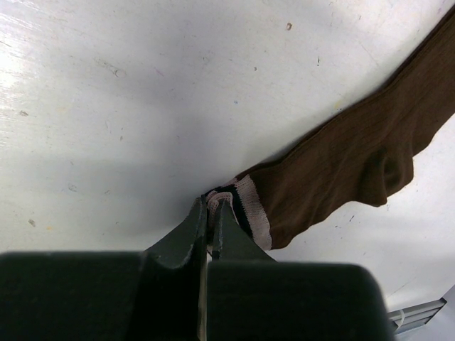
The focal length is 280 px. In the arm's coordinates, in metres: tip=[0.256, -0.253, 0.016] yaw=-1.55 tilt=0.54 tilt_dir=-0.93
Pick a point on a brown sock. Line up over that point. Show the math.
Brown sock: pixel (356, 158)
Going straight down, the gripper lands at: (209, 196)
Gap right in the picture ≈ 0.100 m
Gap up in the picture ≈ 0.006 m
Picture right, in the arm's axes = (cos(yaw), sin(yaw)) = (cos(-1.55), sin(-1.55)) = (0.021, -1.000)
Picture up, in the arm's axes = (-sin(yaw), cos(yaw)) = (1.000, 0.021)
Move = gap right · picture right + gap up · picture up = 0.100 · (0.021, -1.000) + 0.006 · (1.000, 0.021) = (0.008, -0.100) m
Target = tip + move = (0.256, -0.253) + (0.008, -0.100) = (0.264, -0.353) m
Length of the move = √(0.008² + (-0.100)²) = 0.100 m
Already lined up (within 0.02 m)? 0.100 ≥ 0.02, so no
